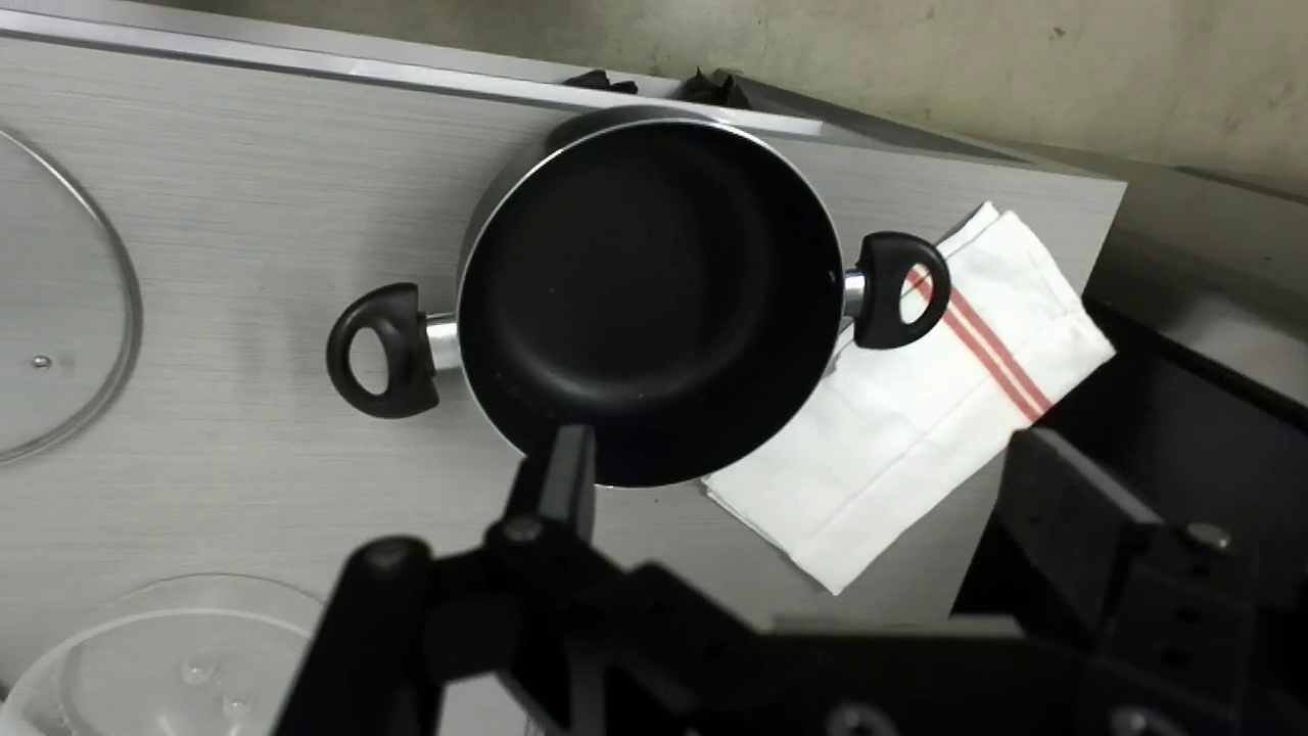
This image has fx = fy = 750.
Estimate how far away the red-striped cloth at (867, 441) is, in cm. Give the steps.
True span ≈ 32.6 cm
Opposite edges: (763, 535), (1057, 271)
Span in the image = √((1057 − 763)² + (535 − 271)²) = 395 px
Depth = focal length × true span ÷ span in the image = 750 × 32.6 ÷ 395 = 61.9 cm
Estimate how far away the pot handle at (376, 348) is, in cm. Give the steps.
True span ≈ 7.2 cm
Opposite edges: (367, 293), (389, 417)
Span in the image = √((389 − 367)² + (417 − 293)²) = 126 px
Depth = focal length × true span ÷ span in the image = 750 × 7.2 ÷ 126 = 42.9 cm
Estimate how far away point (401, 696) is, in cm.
8.4
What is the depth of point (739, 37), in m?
1.34
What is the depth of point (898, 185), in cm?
55.7
